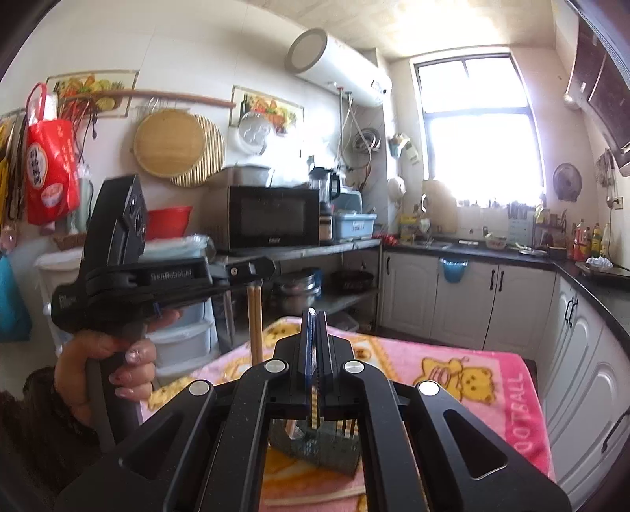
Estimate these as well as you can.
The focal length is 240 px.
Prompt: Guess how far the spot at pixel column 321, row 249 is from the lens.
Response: 1.207 meters

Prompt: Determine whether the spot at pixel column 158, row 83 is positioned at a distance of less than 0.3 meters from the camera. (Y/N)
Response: N

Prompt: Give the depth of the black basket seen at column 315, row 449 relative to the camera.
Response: 0.260 meters

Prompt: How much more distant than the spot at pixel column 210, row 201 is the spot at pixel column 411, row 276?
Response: 0.550 meters

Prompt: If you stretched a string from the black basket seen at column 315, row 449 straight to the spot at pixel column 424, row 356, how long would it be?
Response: 0.420 meters

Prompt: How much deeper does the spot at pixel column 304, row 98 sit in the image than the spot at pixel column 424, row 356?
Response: 0.936 meters

